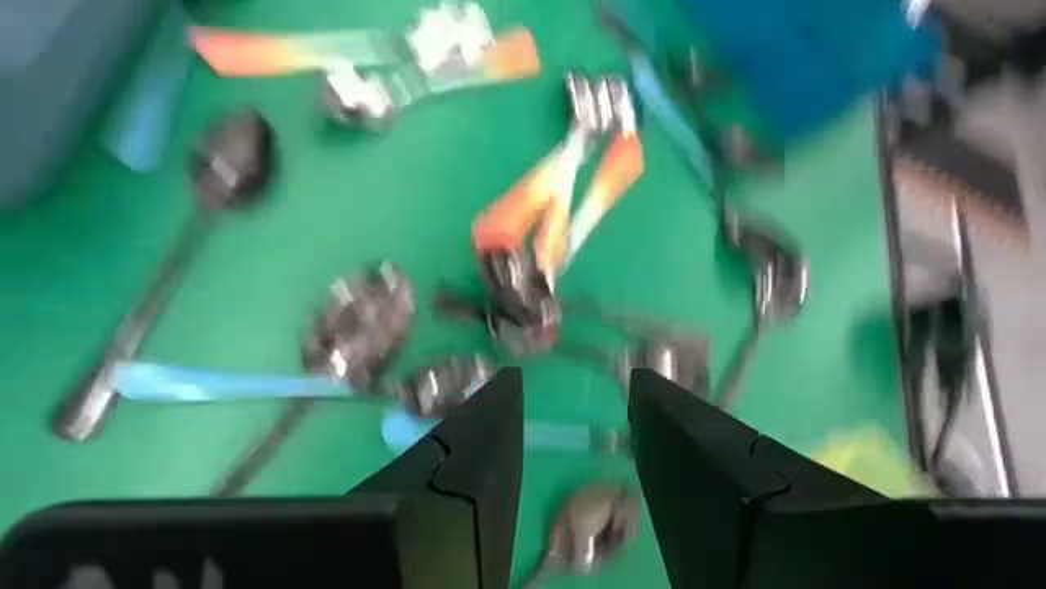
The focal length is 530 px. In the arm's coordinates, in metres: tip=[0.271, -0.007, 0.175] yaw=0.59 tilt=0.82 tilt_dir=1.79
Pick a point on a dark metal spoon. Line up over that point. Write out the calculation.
Dark metal spoon: pixel (234, 157)
Spot straight below the gripper: (426, 466)
Error right in the image ≈ -0.107 m
Error up in the image ≈ 0.138 m
Image right, in the arm's axes = (cos(yaw), sin(yaw)) = (cos(0.59), sin(0.59)) = (0.831, 0.556)
Image up, in the arm's axes = (-sin(yaw), cos(yaw)) = (-0.556, 0.831)
Move = error right * image right + error up * image up = -0.107 * (0.831, 0.556) + 0.138 * (-0.556, 0.831) = (-0.166, 0.055) m
New position = tip + move = (0.271, -0.007) + (-0.166, 0.055) = (0.105, 0.048) m
Length of the move = sqrt((-0.166)^2 + 0.055^2) = 0.175 m
Already lined up (within 0.02 m)? 0.175 >= 0.02, so no
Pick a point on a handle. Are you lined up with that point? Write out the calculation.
Handle: pixel (85, 408)
Spot straight below the gripper: (426, 466)
Error right in the image ≈ -0.140 m
Error up in the image ≈ 0.018 m
Image right, in the arm's axes = (cos(yaw), sin(yaw)) = (cos(0.59), sin(0.59)) = (0.831, 0.556)
Image up, in the arm's axes = (-sin(yaw), cos(yaw)) = (-0.556, 0.831)
Move = error right * image right + error up * image up = -0.140 * (0.831, 0.556) + 0.018 * (-0.556, 0.831) = (-0.126, -0.063) m
New position = tip + move = (0.271, -0.007) + (-0.126, -0.063) = (0.145, -0.070) m
Length of the move = sqrt((-0.126)^2 + (-0.063)^2) = 0.141 m
Lined up (within 0.02 m)? 0.141 >= 0.02, so no
